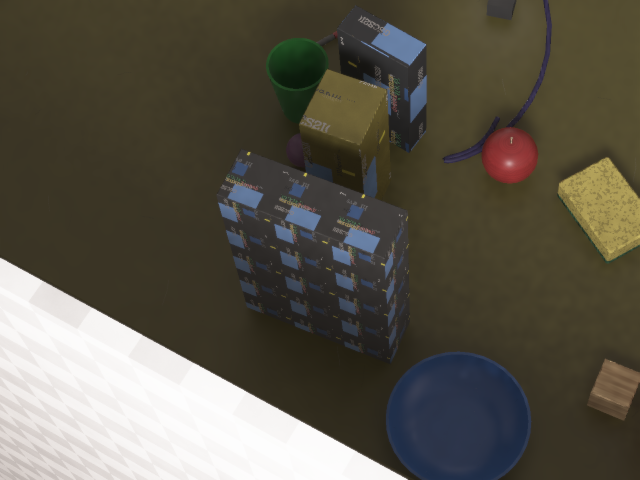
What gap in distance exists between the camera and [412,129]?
1654 mm

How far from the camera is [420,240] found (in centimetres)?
164.3

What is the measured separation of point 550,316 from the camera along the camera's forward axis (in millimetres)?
1593

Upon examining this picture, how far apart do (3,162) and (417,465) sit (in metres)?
0.612

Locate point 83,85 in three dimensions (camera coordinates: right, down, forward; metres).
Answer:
(-0.285, -0.186, 1.761)

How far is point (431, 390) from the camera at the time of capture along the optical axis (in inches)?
61.24

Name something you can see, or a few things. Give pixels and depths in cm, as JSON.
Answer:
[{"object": "box", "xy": [388, 69], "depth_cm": 155.7}, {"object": "block", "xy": [614, 389], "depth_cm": 150.9}]

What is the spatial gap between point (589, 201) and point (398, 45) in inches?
11.05

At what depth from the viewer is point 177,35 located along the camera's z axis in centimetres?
178.4

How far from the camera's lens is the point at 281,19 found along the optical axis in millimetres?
1785

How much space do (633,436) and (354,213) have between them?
41.2 cm

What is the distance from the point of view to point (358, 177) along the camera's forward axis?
153.8 cm

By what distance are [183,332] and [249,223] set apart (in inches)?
9.97

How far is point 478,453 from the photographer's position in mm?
1527

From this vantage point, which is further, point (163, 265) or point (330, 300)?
point (163, 265)

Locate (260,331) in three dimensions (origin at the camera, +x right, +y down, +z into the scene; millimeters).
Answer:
(-65, 101, 1607)

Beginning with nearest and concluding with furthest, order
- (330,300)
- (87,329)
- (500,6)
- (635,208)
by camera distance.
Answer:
1. (87,329)
2. (330,300)
3. (635,208)
4. (500,6)

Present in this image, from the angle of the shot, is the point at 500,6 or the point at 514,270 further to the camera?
the point at 500,6
